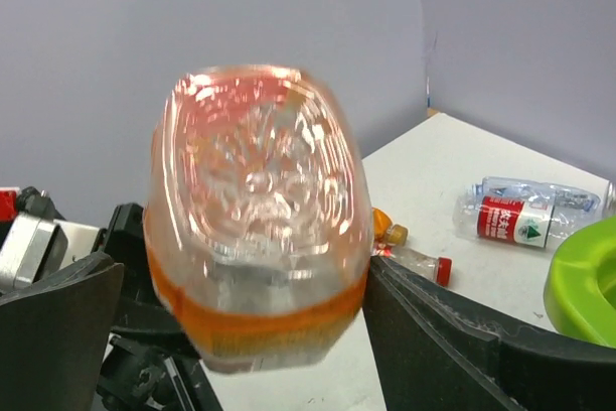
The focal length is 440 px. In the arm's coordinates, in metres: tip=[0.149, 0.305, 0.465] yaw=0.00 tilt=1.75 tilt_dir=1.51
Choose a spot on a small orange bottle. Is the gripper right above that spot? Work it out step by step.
Small orange bottle: pixel (257, 222)
Going straight down, the gripper lands at: (237, 262)
Gap right in the image ≈ 0.015 m
Gap up in the image ≈ -0.014 m (measured in the arm's xy plane; from this camera angle, the point appears above the landing spot)
Image right, in the arm's axes = (cos(yaw), sin(yaw)) = (cos(0.00), sin(0.00)) = (1.000, 0.000)
Image up, in the arm's axes = (-sin(yaw), cos(yaw)) = (0.000, 1.000)
Move = gap right * image right + gap up * image up = 0.015 * (1.000, 0.000) + (-0.014) * (0.000, 1.000) = (0.015, -0.014) m
Target = tip + move = (0.149, 0.305) + (0.015, -0.014) = (0.164, 0.291) m
Distance to move = sqrt(0.015^2 + (-0.014)^2) = 0.021 m
Lined up (within 0.02 m)? 0.021 >= 0.02, so no
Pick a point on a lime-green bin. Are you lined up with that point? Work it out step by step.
Lime-green bin: pixel (589, 300)
Going straight down, the gripper lands at: (237, 262)
Gap right in the image ≈ 0.134 m
Gap up in the image ≈ 0.017 m (measured in the arm's xy plane; from this camera angle, the point appears below the landing spot)
Image right, in the arm's axes = (cos(yaw), sin(yaw)) = (cos(0.00), sin(0.00)) = (1.000, 0.000)
Image up, in the arm's axes = (-sin(yaw), cos(yaw)) = (0.000, 1.000)
Move = gap right * image right + gap up * image up = 0.134 * (1.000, 0.000) + 0.017 * (0.000, 1.000) = (0.134, 0.017) m
Target = tip + move = (0.149, 0.305) + (0.134, 0.017) = (0.283, 0.322) m
Distance to move = sqrt(0.134^2 + 0.017^2) = 0.135 m
Lined up (within 0.02 m)? 0.135 >= 0.02, so no
